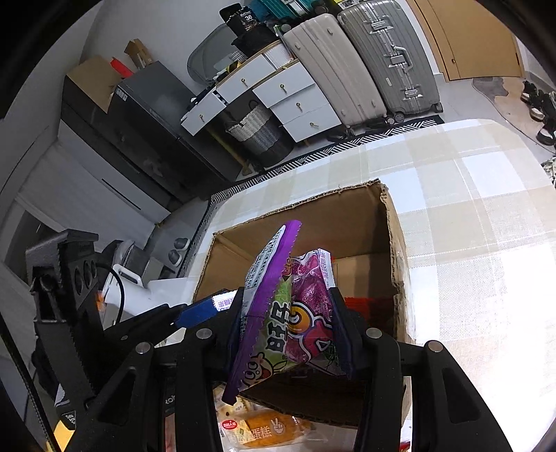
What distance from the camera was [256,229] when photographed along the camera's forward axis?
9.51 inches

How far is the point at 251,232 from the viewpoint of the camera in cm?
24.7

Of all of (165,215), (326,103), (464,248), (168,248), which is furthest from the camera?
(165,215)

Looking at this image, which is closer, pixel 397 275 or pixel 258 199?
pixel 397 275

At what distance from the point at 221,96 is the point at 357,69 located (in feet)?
3.021

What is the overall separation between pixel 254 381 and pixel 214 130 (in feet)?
6.230

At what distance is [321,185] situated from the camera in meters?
0.399

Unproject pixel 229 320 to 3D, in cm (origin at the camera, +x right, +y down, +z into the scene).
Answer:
(-2.6, 3.5, 8.7)

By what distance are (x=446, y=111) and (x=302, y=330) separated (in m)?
1.556

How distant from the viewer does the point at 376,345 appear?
0.069 meters

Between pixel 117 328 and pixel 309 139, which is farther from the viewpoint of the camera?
pixel 309 139

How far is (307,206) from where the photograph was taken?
0.631 ft

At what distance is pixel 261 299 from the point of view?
99mm

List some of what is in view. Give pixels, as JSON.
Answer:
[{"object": "box", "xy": [393, 243]}]

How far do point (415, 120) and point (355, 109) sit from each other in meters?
0.403

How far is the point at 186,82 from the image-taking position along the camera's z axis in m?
1.440

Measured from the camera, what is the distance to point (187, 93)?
1498mm

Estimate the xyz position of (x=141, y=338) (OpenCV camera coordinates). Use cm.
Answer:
(-8.6, 5.7, 9.2)
